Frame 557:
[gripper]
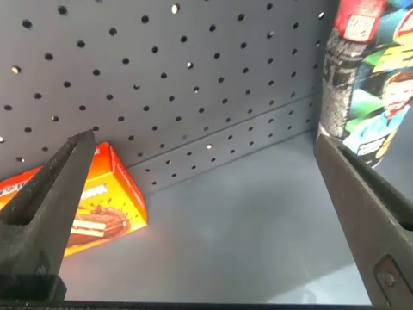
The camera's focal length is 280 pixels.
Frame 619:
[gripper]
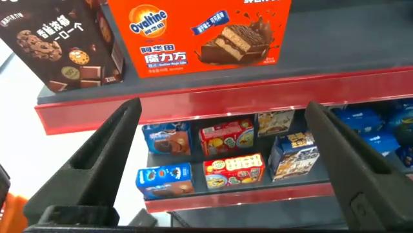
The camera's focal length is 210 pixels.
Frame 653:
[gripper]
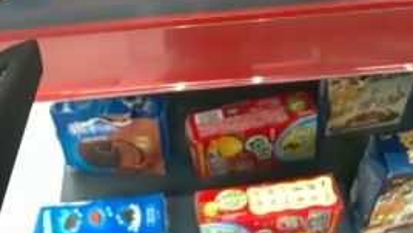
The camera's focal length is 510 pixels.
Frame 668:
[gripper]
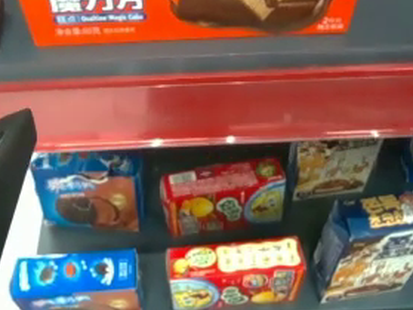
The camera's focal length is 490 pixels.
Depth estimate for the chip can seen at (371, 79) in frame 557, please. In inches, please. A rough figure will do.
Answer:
9 in.
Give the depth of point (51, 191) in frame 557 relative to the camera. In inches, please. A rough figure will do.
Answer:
3 in from the camera.
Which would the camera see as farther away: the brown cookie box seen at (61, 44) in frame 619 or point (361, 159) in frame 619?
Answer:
Probably the brown cookie box seen at (61, 44) in frame 619.
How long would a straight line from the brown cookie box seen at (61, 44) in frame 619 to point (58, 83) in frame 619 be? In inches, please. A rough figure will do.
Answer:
Around 2 in.
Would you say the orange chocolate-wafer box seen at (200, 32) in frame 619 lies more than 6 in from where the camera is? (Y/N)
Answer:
Y
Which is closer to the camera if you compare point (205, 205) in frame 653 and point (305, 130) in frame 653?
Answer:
That would be point (205, 205) in frame 653.
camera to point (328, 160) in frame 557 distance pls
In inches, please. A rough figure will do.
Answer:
I'd say 5 in.
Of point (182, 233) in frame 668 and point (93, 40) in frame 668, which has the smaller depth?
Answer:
Should be point (93, 40) in frame 668.
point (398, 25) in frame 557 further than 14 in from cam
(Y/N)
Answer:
N
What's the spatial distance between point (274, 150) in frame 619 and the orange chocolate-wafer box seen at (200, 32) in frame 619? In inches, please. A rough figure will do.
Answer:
About 15 in, straight-line.
